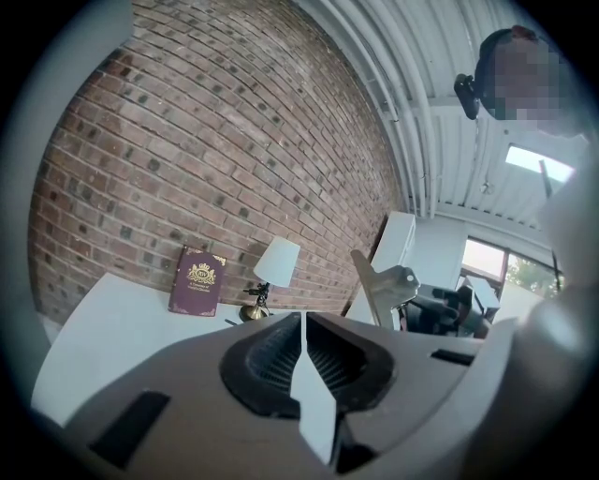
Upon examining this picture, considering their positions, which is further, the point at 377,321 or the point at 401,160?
the point at 401,160

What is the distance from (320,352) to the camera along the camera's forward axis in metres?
0.084

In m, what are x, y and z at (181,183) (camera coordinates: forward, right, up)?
(0.366, -0.395, 0.188)

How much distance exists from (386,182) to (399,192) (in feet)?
1.888

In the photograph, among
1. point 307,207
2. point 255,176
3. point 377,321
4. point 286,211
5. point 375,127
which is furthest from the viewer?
point 375,127

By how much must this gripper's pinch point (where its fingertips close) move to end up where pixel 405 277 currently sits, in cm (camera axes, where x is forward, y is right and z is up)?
(6.7, 14.9, -0.3)

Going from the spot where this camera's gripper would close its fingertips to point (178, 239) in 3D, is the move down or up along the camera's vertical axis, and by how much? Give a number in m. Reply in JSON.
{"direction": "up", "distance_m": 0.054}

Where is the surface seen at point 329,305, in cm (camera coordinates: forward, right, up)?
(115.8, 26.1, -57.6)

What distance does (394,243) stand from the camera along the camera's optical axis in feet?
4.108

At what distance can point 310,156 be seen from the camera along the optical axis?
0.651m

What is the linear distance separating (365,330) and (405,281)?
16.0cm

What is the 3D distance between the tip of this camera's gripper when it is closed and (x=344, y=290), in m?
1.291

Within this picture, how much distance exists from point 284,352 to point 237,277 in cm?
57.9

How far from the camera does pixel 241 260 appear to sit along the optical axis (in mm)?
579

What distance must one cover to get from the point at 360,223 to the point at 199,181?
1118 millimetres

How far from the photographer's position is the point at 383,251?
1302 mm

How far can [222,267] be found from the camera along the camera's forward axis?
18.80 inches

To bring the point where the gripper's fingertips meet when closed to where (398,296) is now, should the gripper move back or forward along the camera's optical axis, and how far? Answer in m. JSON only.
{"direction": "forward", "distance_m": 0.060}

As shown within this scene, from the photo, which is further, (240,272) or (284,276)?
(240,272)

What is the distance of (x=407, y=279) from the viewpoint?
17.4cm

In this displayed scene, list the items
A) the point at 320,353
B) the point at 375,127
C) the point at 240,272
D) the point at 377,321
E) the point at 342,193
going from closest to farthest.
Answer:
the point at 320,353 < the point at 377,321 < the point at 240,272 < the point at 342,193 < the point at 375,127

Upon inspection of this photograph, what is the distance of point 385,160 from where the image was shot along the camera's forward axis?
117.9cm

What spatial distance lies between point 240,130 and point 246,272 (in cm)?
58.6

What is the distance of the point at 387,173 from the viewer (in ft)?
4.144

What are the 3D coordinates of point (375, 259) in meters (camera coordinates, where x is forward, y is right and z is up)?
(1.325, 0.768, -0.198)

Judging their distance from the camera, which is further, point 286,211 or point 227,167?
point 286,211

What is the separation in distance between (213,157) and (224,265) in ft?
1.289
